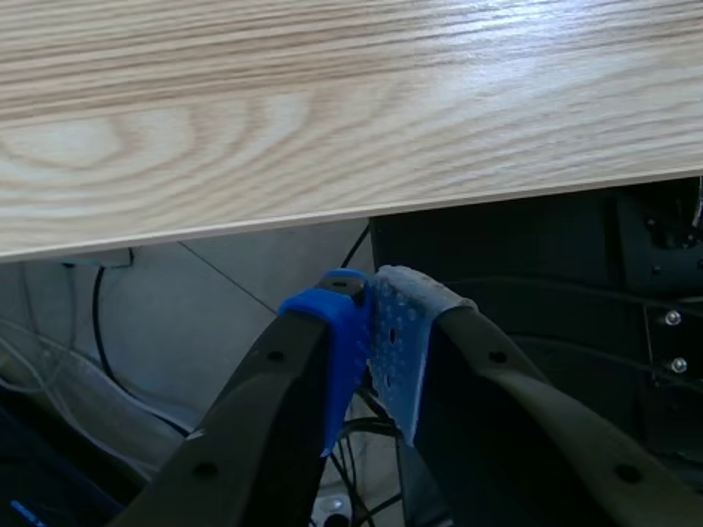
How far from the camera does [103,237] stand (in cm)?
15.7

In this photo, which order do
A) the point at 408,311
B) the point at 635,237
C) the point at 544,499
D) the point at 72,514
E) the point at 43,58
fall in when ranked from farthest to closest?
the point at 72,514 → the point at 635,237 → the point at 43,58 → the point at 408,311 → the point at 544,499

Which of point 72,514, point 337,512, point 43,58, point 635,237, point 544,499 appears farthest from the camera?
point 337,512

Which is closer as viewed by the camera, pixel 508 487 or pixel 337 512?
pixel 508 487

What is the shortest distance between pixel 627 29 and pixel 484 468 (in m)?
0.134

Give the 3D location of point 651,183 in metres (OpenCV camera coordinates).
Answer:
(0.194, -0.052, 0.387)

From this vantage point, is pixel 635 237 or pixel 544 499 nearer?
pixel 544 499

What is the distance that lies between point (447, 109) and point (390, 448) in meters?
0.788

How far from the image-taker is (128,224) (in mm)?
157

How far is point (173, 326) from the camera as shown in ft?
2.921

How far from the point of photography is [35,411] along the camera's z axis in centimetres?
84.3

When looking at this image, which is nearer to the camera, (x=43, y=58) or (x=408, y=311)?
(x=408, y=311)

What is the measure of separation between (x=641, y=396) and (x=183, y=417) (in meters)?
0.686

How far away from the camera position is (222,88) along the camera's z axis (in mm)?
159

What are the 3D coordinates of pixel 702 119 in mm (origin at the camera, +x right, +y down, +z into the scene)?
(95, -39, 163)

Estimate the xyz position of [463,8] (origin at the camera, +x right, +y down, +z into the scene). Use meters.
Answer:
(0.031, -0.070, 0.161)

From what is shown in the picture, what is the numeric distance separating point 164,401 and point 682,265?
740mm

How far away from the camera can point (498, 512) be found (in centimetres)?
8.3

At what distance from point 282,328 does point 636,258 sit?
0.353m

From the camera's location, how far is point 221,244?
89.3cm

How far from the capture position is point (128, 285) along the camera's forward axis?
0.890 metres

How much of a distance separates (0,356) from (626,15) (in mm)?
976

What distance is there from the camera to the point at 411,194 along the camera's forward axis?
160 millimetres
